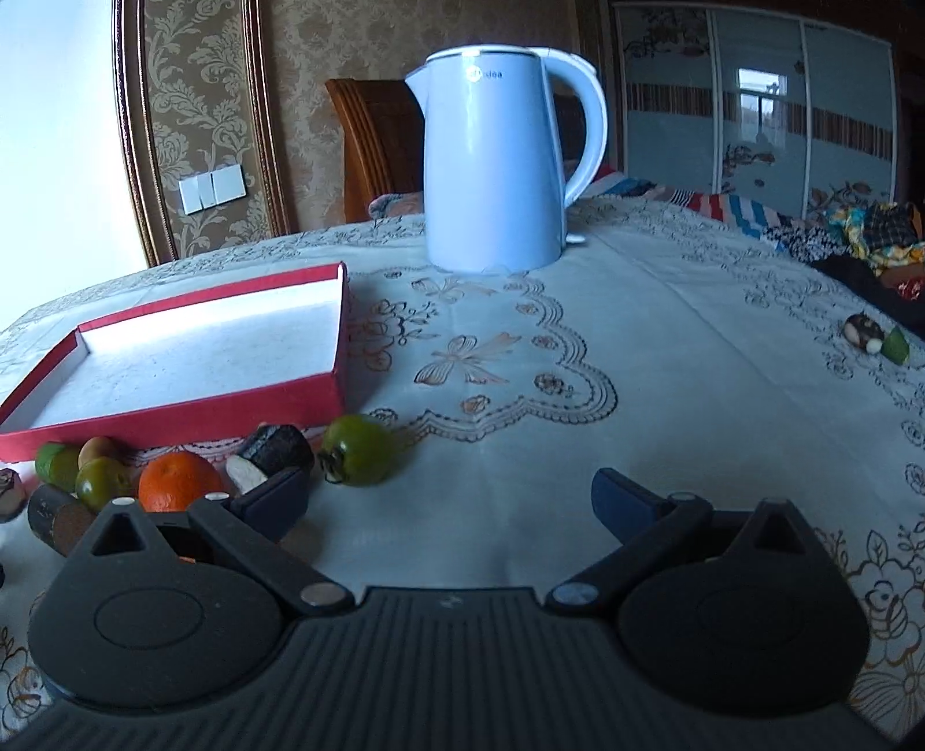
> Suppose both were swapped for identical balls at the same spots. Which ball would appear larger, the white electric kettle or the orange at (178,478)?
the orange
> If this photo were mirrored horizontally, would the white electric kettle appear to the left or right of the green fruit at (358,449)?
left
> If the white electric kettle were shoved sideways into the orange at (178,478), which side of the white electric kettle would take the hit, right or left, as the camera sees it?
left
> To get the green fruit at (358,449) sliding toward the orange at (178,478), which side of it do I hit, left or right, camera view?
right
